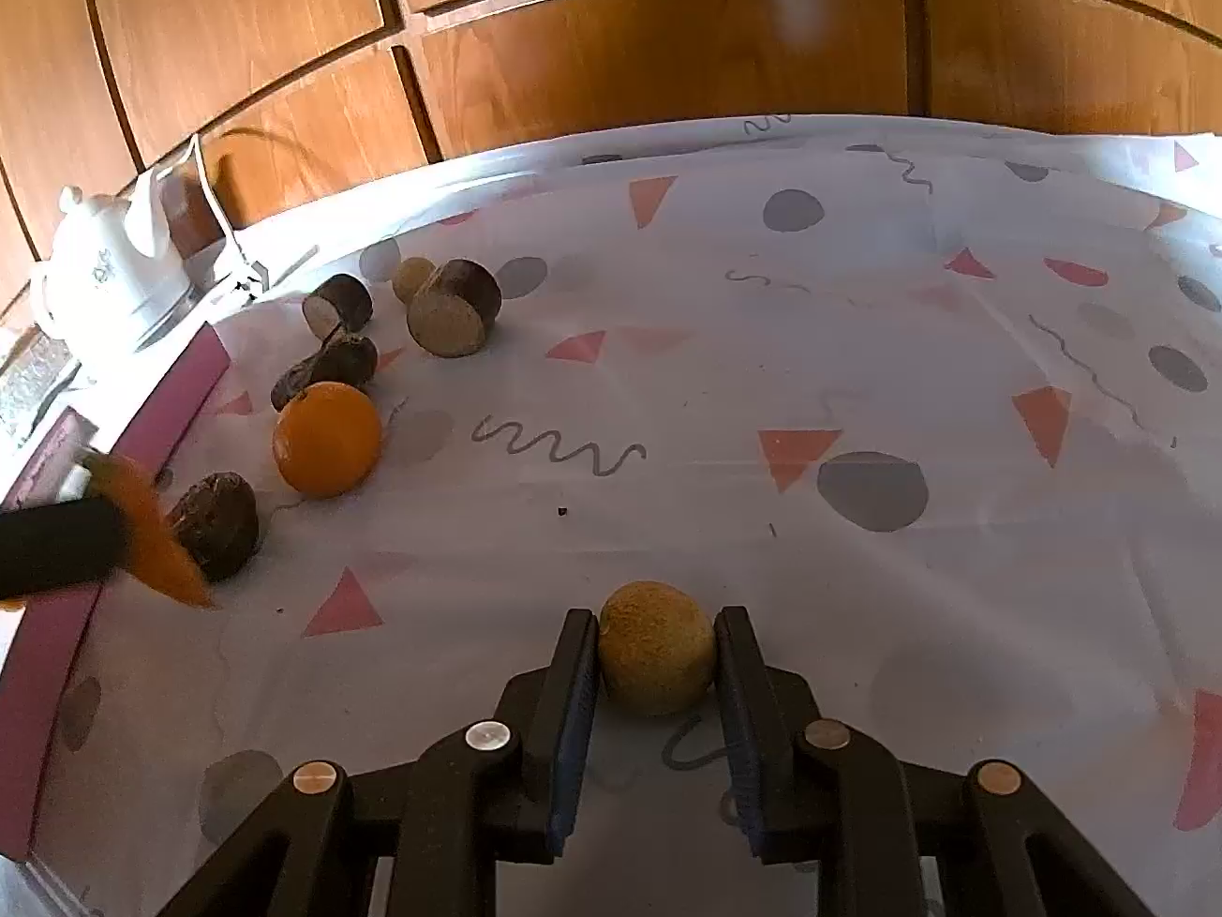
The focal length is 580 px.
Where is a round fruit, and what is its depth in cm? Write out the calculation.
Location: (654, 631)
Edge pixels: (598, 648), (715, 648)
Size in the image = 715 - 598 = 117 px
True size: about 2.3 cm
Depth = focal length * true size / size in the image = 580 * 2.3 / 117 = 11.4 cm
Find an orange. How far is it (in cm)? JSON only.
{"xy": [326, 441], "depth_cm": 16.6}
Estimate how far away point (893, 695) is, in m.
0.11
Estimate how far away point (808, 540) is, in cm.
13.8
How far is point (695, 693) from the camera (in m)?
0.11
